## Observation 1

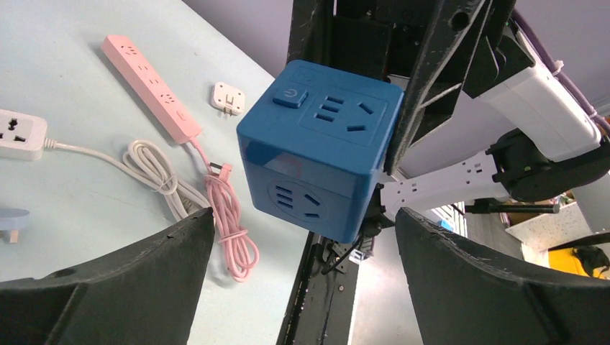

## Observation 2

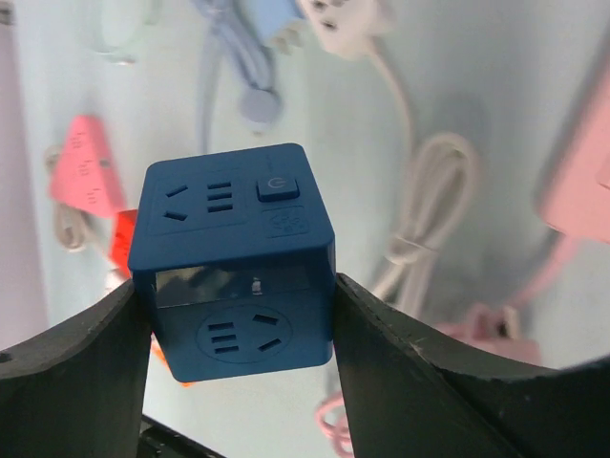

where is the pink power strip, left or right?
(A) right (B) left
(A) right
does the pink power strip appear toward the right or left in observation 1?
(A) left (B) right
(A) left
